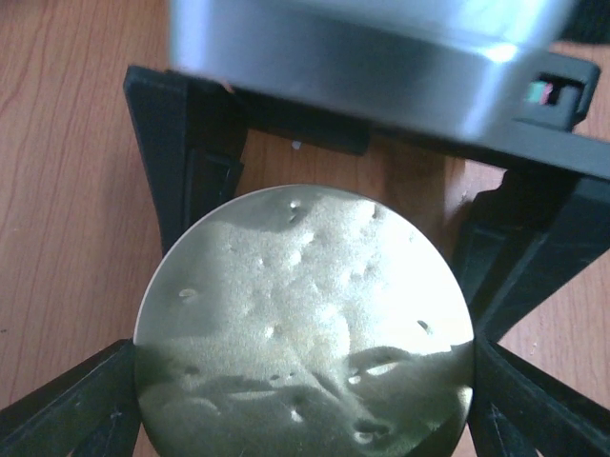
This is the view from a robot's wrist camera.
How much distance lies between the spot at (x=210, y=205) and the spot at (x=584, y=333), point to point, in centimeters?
Roughly 15.7 centimeters.

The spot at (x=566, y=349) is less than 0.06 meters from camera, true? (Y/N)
N

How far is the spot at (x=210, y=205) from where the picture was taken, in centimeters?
It's roughly 13.5 centimeters from the lens.

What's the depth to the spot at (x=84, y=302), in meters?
That's 0.156 meters.

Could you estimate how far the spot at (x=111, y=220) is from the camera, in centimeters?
Estimated at 16.2 centimeters.

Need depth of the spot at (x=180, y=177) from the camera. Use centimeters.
Depth: 10.9 centimeters.

